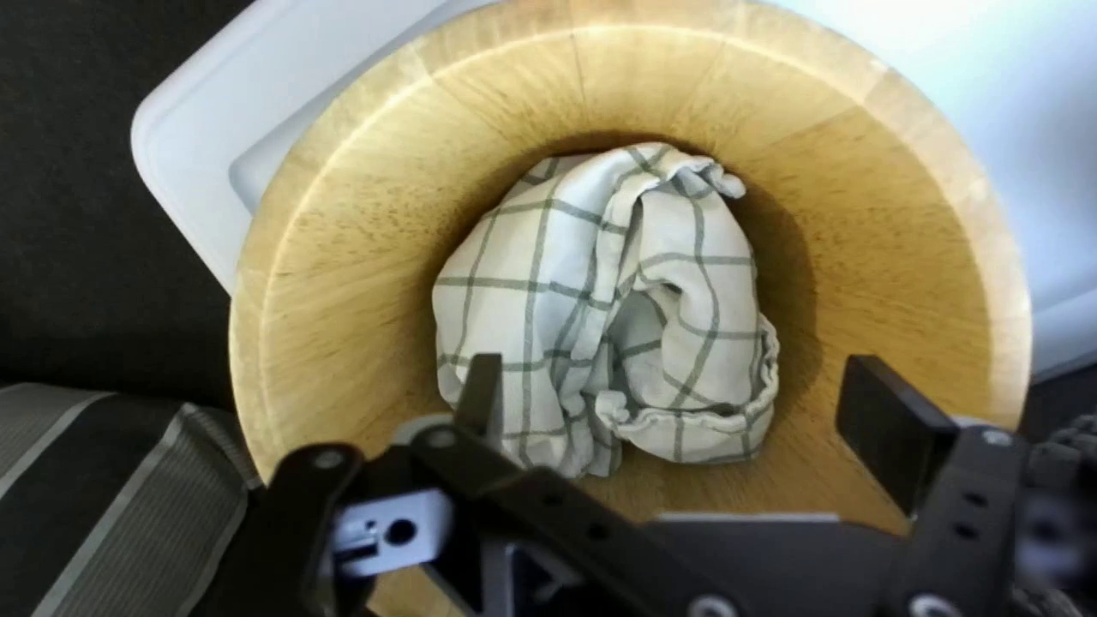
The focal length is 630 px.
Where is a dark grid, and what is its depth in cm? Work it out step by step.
Location: (583, 283)
Endpoints: (436, 331), (756, 294)
Size in pixels = √((756 − 436)² + (331 − 294)²) = 322 px
Real size ≈ 16.1 cm
Depth = focal length × real size ÷ size in pixels = 630 × 16.1 ÷ 322 = 31.5 cm
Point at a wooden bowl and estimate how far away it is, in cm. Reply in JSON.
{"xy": [909, 223], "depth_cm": 23.7}
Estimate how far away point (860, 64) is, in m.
0.199
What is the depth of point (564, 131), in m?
0.297
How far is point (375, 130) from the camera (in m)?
0.221
